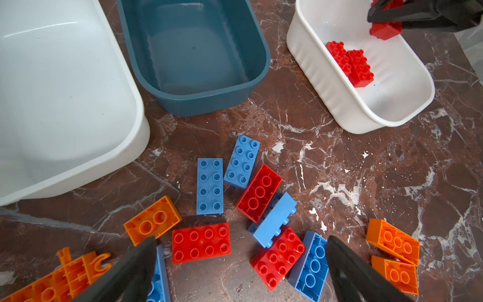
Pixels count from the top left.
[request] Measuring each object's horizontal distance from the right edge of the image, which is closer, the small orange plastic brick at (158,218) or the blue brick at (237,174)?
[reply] the blue brick
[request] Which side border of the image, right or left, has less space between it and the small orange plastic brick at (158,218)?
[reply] left
